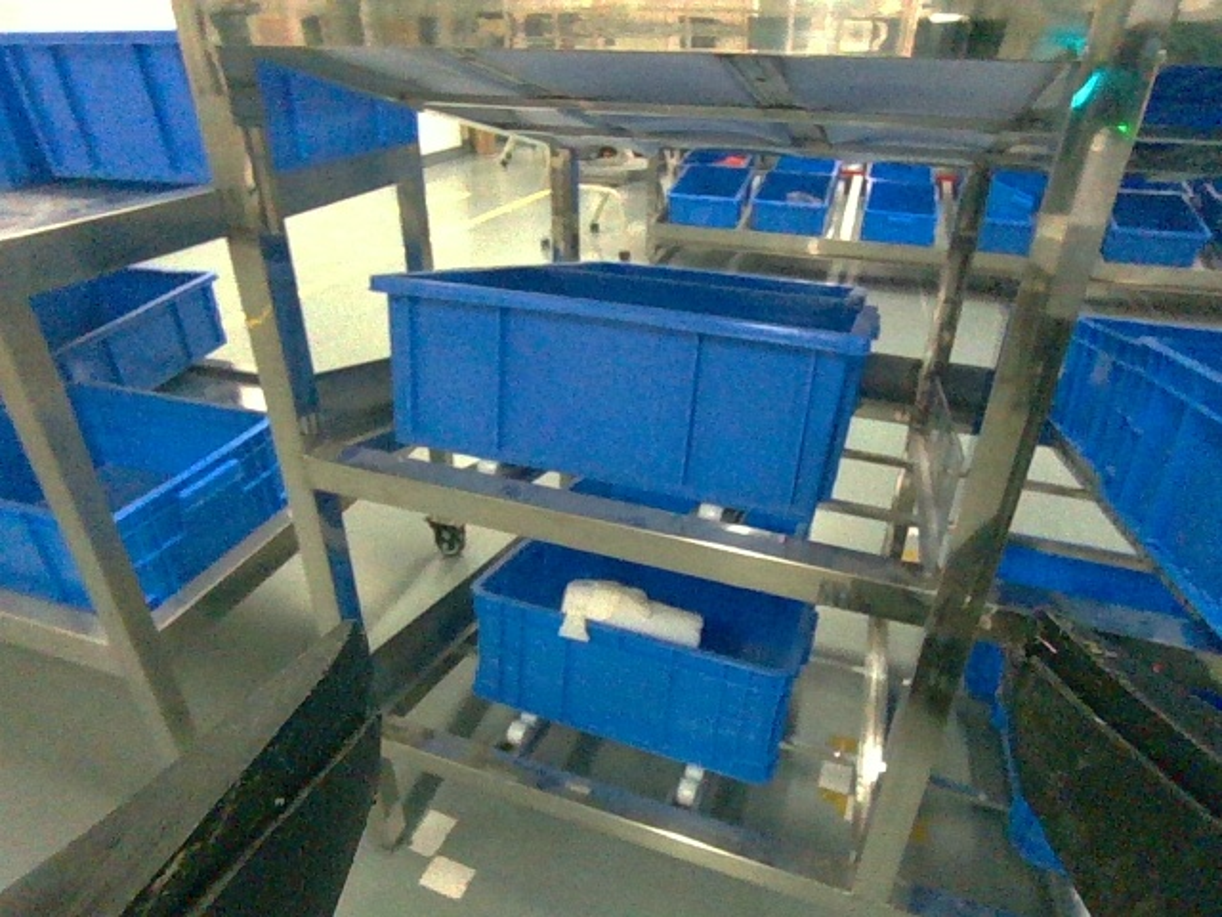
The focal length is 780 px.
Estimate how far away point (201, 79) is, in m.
0.627
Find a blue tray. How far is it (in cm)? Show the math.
Position in the image: (663, 381)
Edge pixels: (393, 317), (851, 411)
Apparent span = sqrt((851 - 393)**2 + (411 - 317)**2) = 468 px
Physical span ~ 44.7 cm
Depth = focal length * physical span / apparent span = 780 * 44.7 / 468 = 74.5 cm
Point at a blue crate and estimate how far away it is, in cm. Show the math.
Position in the image: (711, 705)
Edge pixels: (478, 618), (789, 696)
Apparent span = sqrt((789 - 478)**2 + (696 - 618)**2) = 321 px
Physical span ~ 40.1 cm
Depth = focal length * physical span / apparent span = 780 * 40.1 / 321 = 97.4 cm
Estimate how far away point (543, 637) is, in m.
0.973
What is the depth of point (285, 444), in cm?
79.4
